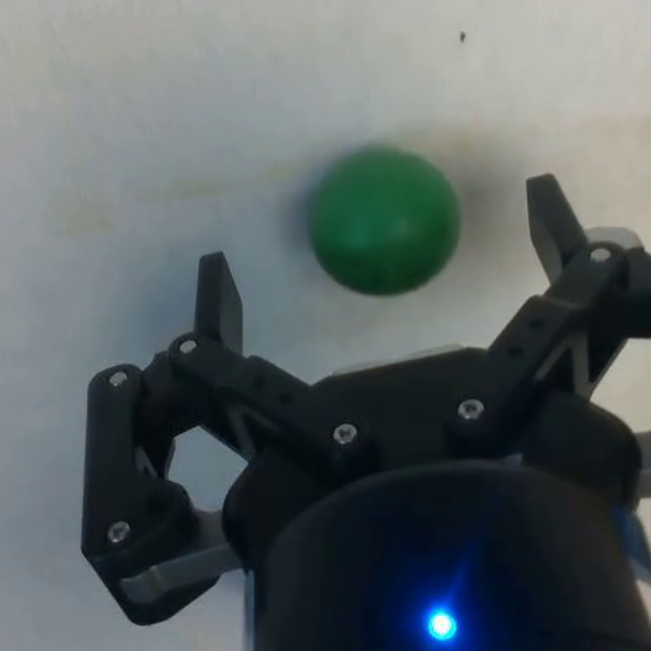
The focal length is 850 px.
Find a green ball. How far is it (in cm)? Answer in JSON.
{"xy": [385, 210], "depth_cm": 23.3}
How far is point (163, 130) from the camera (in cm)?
25.7
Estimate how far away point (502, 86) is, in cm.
24.8
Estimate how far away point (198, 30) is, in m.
0.24
